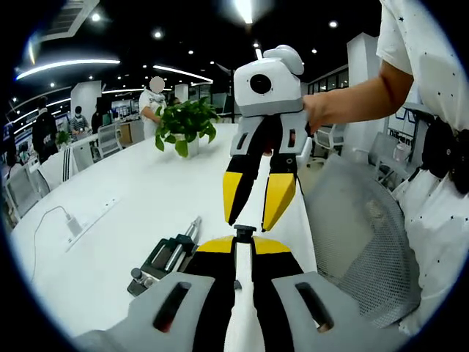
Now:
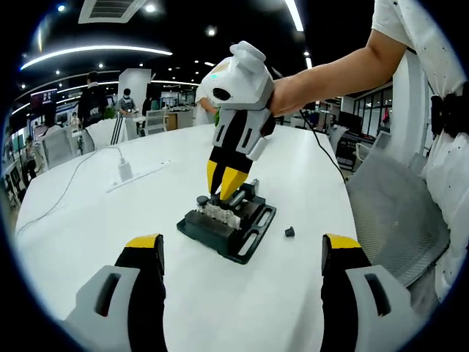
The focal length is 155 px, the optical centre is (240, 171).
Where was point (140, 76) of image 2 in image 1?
[91, 89]
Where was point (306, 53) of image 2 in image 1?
[256, 45]
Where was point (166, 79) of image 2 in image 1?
[117, 88]
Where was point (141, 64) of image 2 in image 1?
[90, 77]
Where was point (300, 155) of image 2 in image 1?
hidden
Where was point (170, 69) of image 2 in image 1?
[119, 77]
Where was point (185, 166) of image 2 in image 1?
[128, 206]
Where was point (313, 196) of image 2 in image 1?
hidden
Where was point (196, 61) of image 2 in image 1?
[145, 66]
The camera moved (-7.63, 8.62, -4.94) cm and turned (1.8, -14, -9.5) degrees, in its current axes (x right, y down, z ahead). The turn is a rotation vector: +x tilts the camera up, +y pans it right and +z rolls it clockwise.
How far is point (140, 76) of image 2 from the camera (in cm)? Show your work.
In image 1: (91, 89)
Lens distortion: too large to triangulate
Depth by eye ~ 416.2 cm
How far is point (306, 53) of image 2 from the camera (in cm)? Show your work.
In image 1: (256, 45)
Lens distortion: too large to triangulate
Depth by eye ~ 332.7 cm
